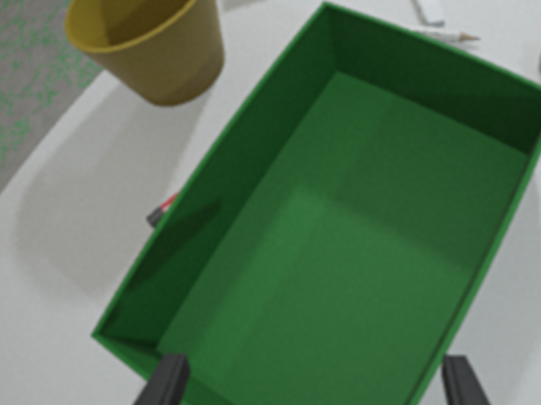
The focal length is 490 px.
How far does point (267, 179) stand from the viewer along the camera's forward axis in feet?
0.873

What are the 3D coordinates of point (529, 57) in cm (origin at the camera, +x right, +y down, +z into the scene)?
(15.8, -9.5, 26.4)

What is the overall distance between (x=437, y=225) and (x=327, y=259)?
0.192 feet

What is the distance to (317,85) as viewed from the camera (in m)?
0.271

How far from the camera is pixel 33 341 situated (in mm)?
267

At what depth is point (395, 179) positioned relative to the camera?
249mm

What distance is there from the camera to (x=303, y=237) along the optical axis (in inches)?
9.77

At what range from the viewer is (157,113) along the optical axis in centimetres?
30.7

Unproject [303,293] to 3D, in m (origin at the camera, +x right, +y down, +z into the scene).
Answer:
(0.016, 0.045, 0.237)

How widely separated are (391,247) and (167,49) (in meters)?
0.156

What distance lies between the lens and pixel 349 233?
0.243m

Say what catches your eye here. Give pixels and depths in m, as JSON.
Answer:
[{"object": "plug", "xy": [427, 1], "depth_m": 0.286}, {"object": "bin", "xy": [333, 245], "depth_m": 0.243}, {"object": "cup", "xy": [143, 7], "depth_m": 0.303}]

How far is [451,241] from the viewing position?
229 millimetres
